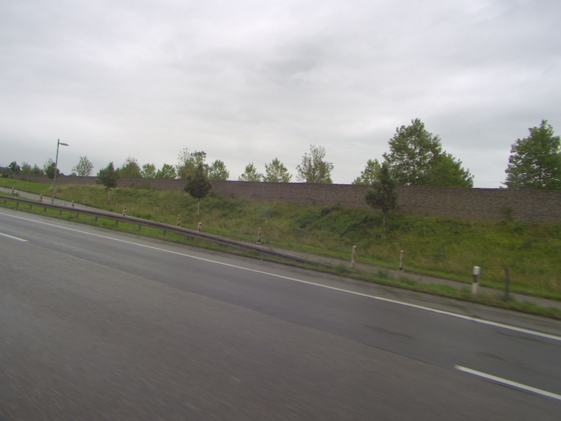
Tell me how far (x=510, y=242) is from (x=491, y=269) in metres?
3.00

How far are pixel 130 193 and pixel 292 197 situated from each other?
28.3m

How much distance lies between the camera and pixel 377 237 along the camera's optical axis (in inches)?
980

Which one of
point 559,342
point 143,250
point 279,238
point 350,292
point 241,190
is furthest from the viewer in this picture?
point 241,190

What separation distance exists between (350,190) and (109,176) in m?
35.2

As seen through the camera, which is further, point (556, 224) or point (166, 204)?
point (166, 204)

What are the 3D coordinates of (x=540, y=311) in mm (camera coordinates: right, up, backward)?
(7092, -2671, -9742)

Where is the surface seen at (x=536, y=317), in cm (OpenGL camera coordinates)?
(670, -271, -934)

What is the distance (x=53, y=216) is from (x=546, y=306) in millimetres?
25443

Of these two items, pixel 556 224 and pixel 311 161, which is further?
pixel 311 161

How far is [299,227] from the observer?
29.2m

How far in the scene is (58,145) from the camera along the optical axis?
31846 millimetres

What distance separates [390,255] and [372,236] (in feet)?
10.5

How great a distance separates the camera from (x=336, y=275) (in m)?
12.3

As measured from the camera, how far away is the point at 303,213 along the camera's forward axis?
30.6 meters

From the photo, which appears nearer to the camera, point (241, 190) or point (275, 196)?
point (275, 196)

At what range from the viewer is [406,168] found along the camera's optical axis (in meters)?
35.5

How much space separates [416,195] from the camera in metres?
26.9

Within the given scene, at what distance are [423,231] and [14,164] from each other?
85952 millimetres

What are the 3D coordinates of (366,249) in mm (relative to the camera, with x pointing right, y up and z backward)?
(5929, -2606, -24095)

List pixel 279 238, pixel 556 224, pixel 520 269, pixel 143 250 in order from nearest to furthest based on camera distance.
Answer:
1. pixel 143 250
2. pixel 520 269
3. pixel 556 224
4. pixel 279 238

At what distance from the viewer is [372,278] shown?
39.3 feet

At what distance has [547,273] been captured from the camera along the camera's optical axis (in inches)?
736
